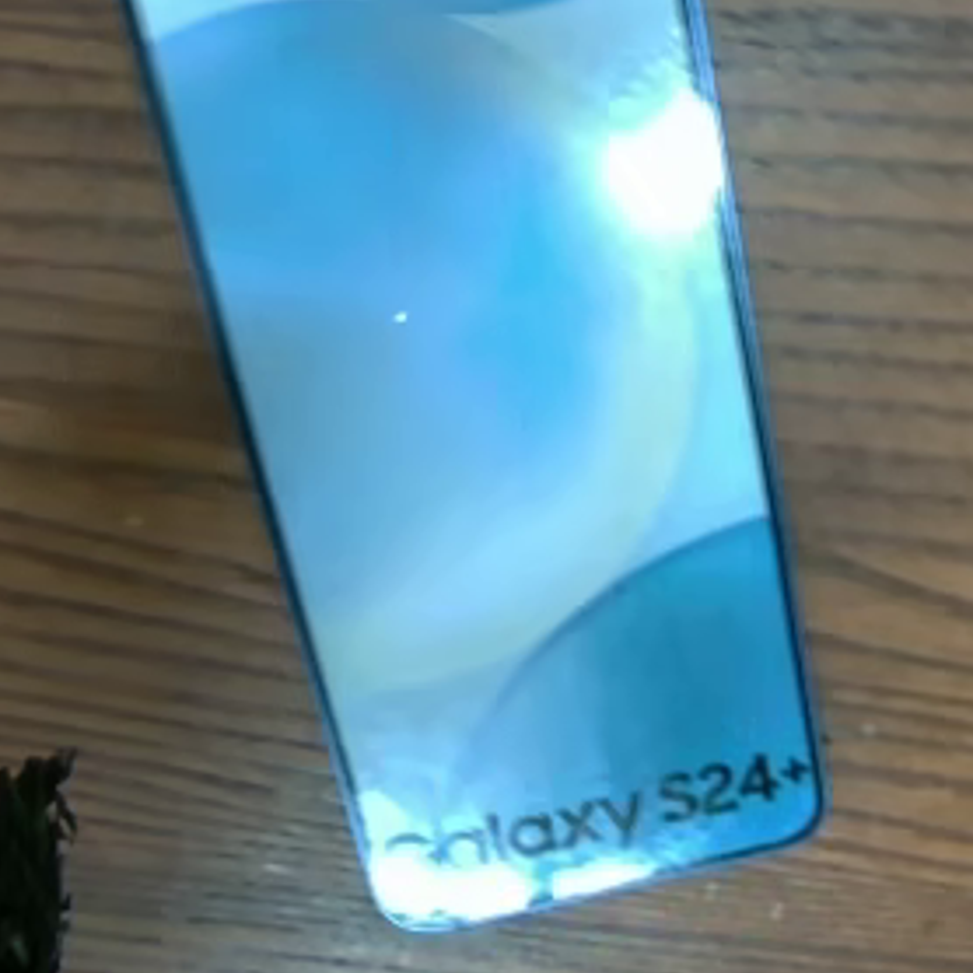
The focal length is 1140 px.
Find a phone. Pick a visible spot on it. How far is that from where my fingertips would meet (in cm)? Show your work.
Where the fingertips would meet: at (600, 856), depth ≈ 9.5 cm
Phone: at (418, 12), depth ≈ 15.2 cm
Ahead = object depth - fingertip depth = 15.2 - 9.5 = 5.7 cm
Right of the fingertips ≈ -2.5 cm
Down from the fingertips ≈ -9.3 cm
Total distance = √(ahead² + right² + down²) = √(5.7² + (-2.5)² + (-9.3)²) = 11.2 cm
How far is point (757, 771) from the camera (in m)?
0.183
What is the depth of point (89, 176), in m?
0.162
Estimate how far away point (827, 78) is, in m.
0.169
